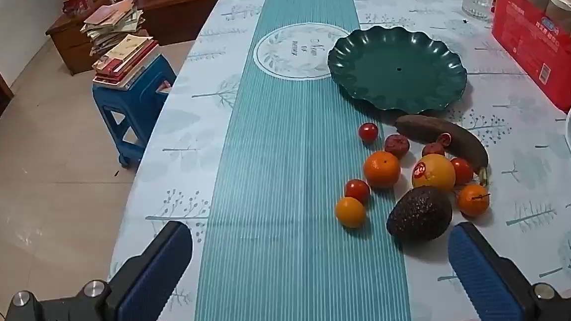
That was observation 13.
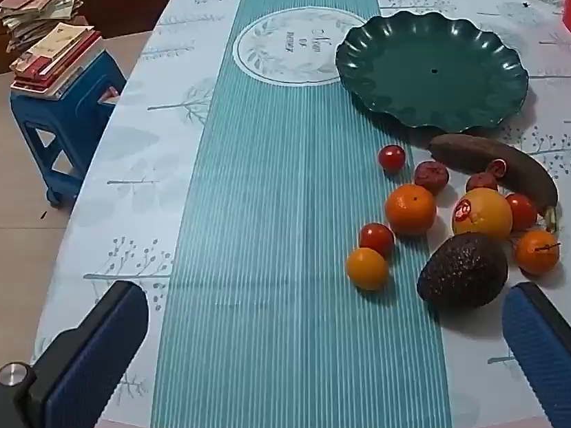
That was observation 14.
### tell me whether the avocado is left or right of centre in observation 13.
right

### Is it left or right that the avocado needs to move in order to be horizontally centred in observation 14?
left

